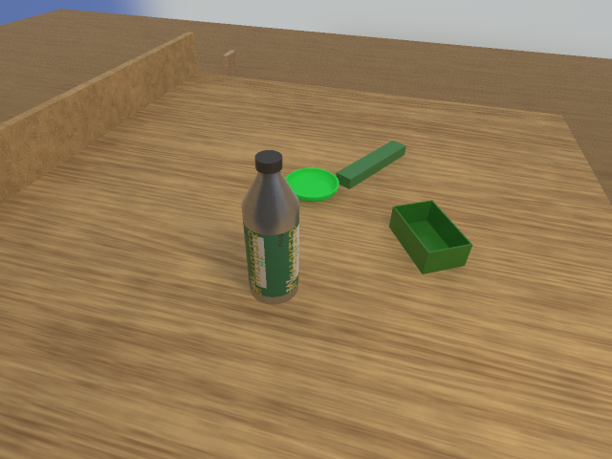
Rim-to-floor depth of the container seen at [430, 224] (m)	0.04 m
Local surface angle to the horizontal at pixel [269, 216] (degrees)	64 degrees
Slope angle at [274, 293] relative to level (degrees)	90 degrees
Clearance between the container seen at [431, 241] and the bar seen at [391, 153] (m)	0.12 m
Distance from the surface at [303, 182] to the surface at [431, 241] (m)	0.27 m
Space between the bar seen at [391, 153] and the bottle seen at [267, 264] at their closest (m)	0.24 m
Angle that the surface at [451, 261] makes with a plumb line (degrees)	0 degrees
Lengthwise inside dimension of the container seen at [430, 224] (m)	0.11 m
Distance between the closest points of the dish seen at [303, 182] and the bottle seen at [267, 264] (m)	0.16 m
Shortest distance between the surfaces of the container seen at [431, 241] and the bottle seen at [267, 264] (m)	0.18 m
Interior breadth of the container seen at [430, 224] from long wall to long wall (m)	0.07 m
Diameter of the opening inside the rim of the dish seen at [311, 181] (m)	0.09 m
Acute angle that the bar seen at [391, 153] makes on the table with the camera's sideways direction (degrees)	47 degrees
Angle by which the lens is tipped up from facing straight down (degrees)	51 degrees
